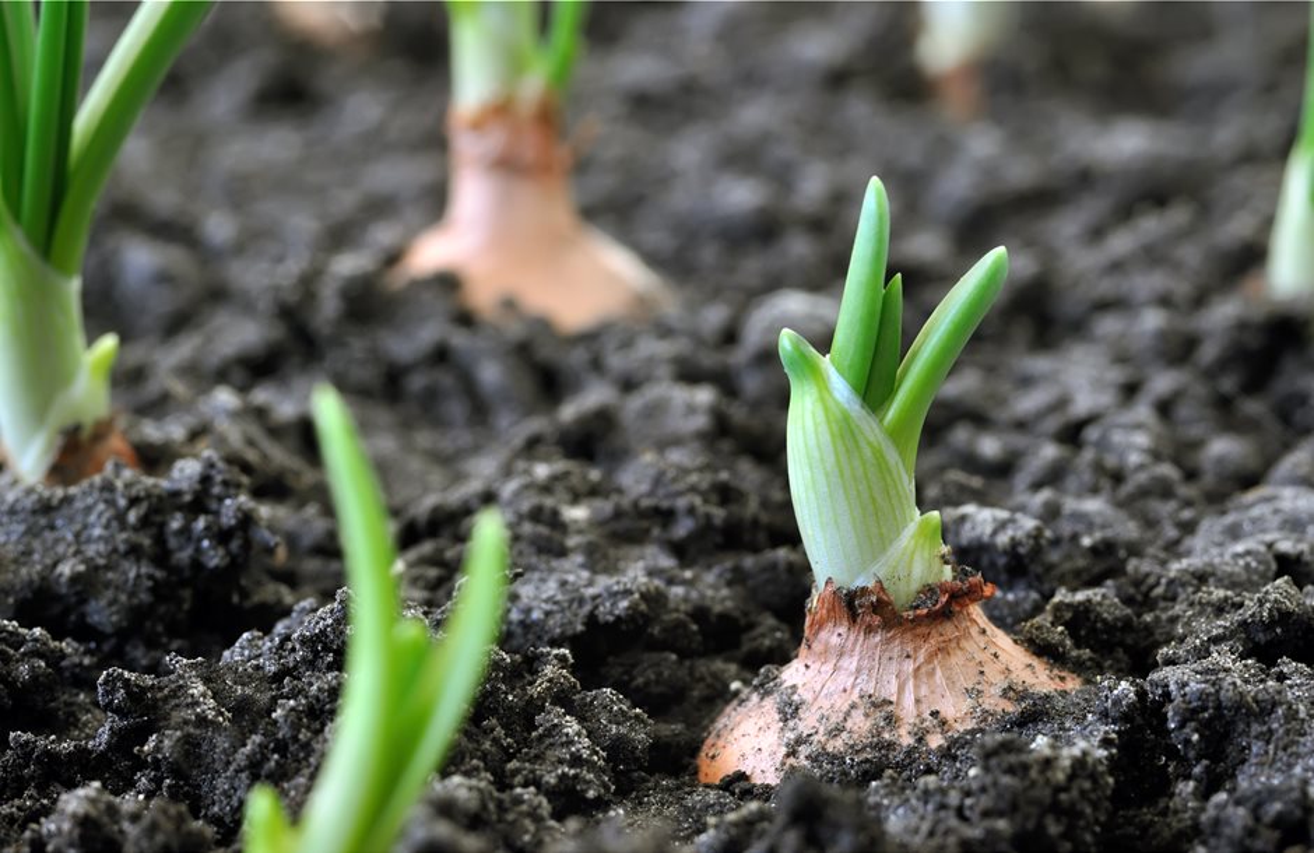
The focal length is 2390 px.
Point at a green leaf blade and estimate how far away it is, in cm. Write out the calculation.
Position in the image: (839, 471)
Endpoints: (797, 334), (867, 575)
Size in pixels = sqrt((867 - 797)**2 + (575 - 334)**2) = 251 px
True size ~ 3.1 cm
Distance from the camera = focal length * true size / size in pixels = 2390 * 3.1 / 251 = 29.5 cm
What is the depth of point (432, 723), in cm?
23.8
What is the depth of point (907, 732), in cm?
29.3
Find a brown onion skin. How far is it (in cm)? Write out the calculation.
Position in the image: (877, 680)
Endpoints: (703, 744), (1011, 638)
Size in pixels = sqrt((1011 - 703)**2 + (744 - 638)**2) = 326 px
True size ~ 4.1 cm
Distance from the camera = focal length * true size / size in pixels = 2390 * 4.1 / 326 = 30.1 cm
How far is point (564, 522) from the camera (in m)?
0.358
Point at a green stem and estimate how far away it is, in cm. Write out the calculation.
Position in the image: (448, 674)
Endpoints: (383, 848), (501, 518)
Size in pixels = sqrt((501 - 383)**2 + (848 - 518)**2) = 350 px
True size ~ 3.5 cm
Distance from the camera = focal length * true size / size in pixels = 2390 * 3.5 / 350 = 23.9 cm
